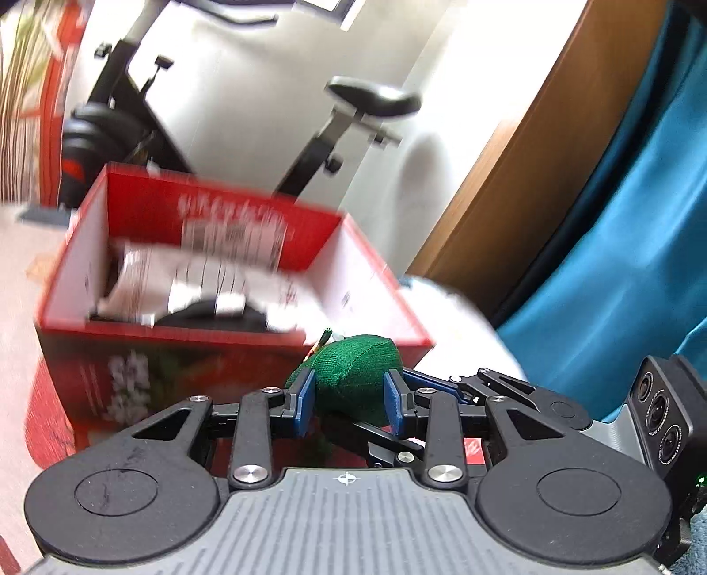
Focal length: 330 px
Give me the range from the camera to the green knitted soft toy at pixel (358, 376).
137 millimeters from the camera.
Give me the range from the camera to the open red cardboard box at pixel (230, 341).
181 millimeters from the camera.
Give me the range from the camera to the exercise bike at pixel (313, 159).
794 millimeters from the camera.
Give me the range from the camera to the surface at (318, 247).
436 millimeters from the camera.
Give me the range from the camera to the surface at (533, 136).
541 millimeters from the camera.
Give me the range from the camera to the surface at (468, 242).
690 millimeters from the camera.
